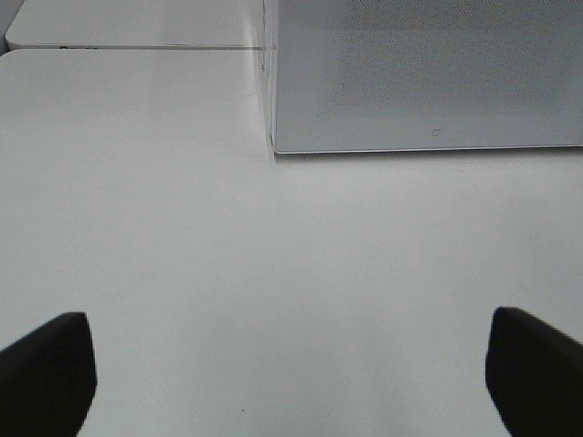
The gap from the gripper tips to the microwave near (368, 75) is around 38.8 cm.
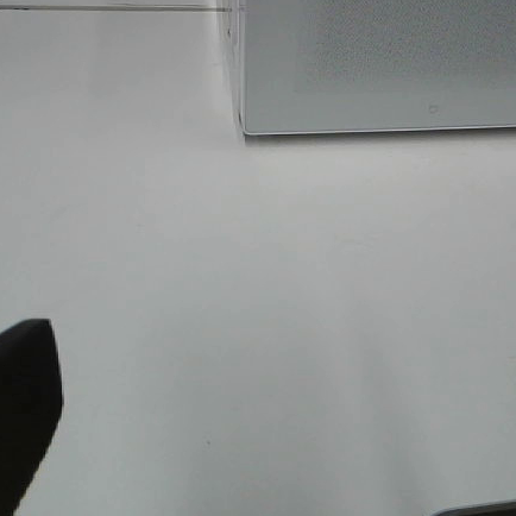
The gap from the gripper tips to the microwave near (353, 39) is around 38.6 cm.
